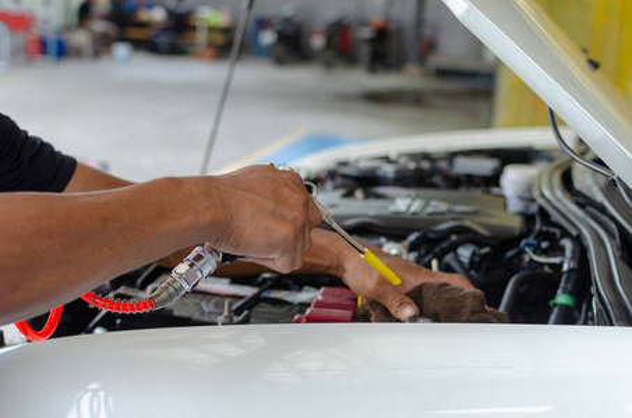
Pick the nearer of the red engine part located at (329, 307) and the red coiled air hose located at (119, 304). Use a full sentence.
Between the red engine part located at (329, 307) and the red coiled air hose located at (119, 304), the one closer to the camera is the red coiled air hose.
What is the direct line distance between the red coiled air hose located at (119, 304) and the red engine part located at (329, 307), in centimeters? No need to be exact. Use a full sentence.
The Euclidean distance from the red coiled air hose located at (119, 304) to the red engine part located at (329, 307) measures 33 centimeters.
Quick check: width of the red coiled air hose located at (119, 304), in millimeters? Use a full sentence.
For the red coiled air hose located at (119, 304), the width is 15 millimeters.
